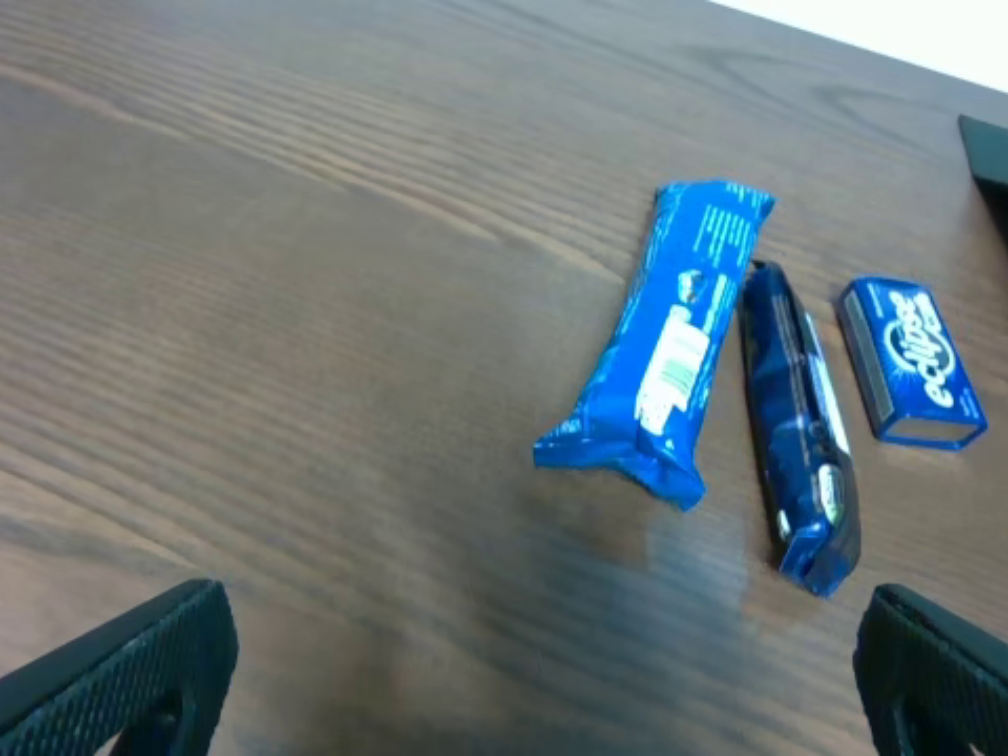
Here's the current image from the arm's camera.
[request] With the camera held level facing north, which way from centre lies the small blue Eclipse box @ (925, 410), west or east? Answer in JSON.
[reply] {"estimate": "east"}
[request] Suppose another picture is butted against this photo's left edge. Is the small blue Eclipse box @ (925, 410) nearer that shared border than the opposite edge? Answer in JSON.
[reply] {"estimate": "no"}
